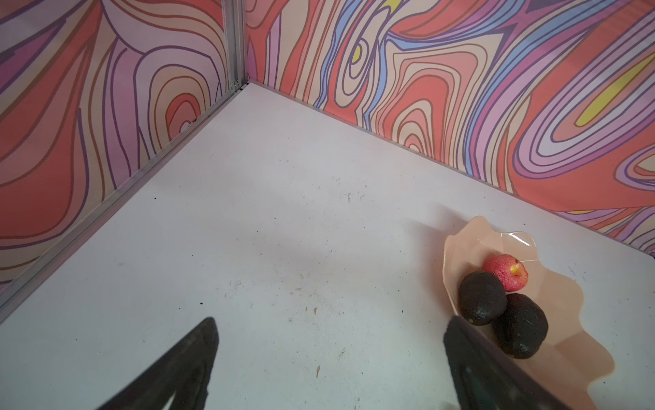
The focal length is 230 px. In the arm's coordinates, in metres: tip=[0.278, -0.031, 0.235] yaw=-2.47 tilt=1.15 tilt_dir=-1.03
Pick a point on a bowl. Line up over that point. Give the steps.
Bowl: at (457, 248)
Where the gripper would land: (272, 373)
Offset right in the image ≈ 0.281 m
Offset up in the image ≈ 0.161 m
Image right, in the arm's axes = (cos(yaw), sin(yaw)) = (cos(-2.47), sin(-2.47)) = (-0.783, -0.622)
Image up, in the arm's axes = (-sin(yaw), cos(yaw)) = (0.622, -0.783)
Move = offset right * image right + offset up * image up = 0.281 * (-0.783, -0.622) + 0.161 * (0.622, -0.783) = (-0.120, -0.301) m
New position = tip + move = (0.278, -0.031) + (-0.120, -0.301) = (0.158, -0.332) m
Distance to move = sqrt((-0.120)^2 + (-0.301)^2) = 0.324 m
Lined up to begin with (within 0.02 m)? 0.324 >= 0.02, so no
